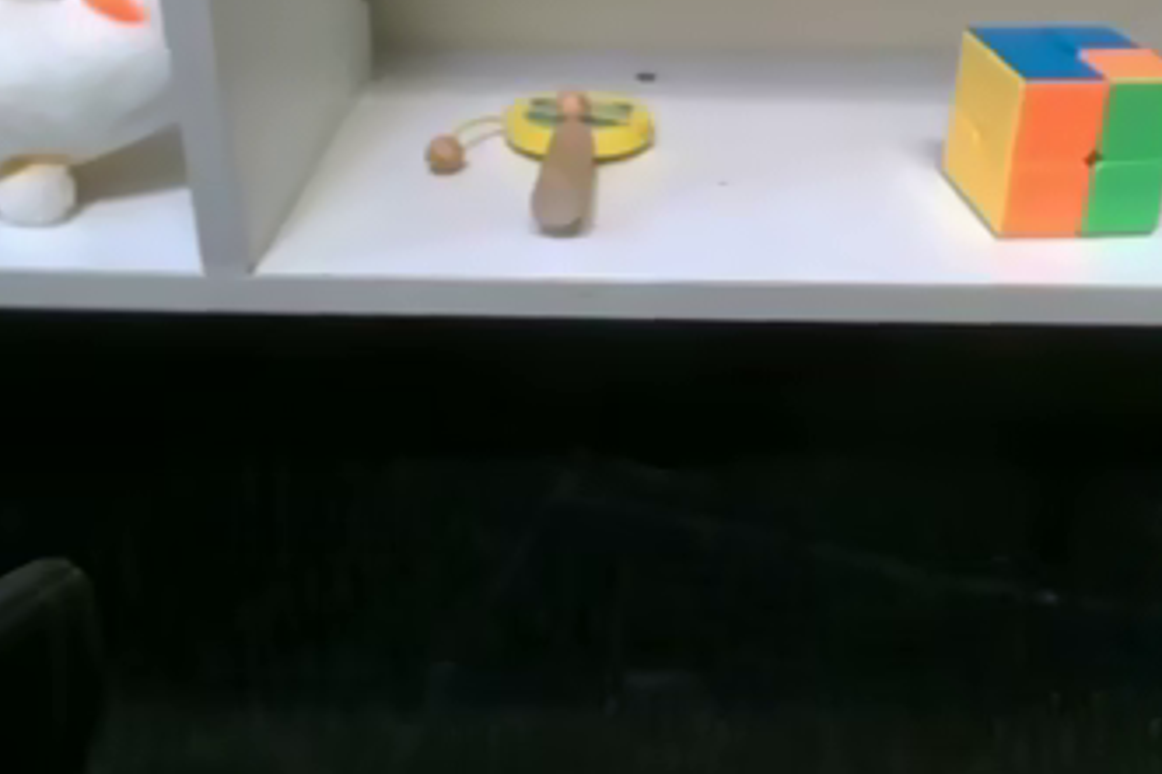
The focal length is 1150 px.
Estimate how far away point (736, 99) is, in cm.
44.0
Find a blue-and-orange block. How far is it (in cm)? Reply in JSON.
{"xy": [1069, 96], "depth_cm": 31.8}
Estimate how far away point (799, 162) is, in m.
0.387
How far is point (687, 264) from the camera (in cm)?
32.1
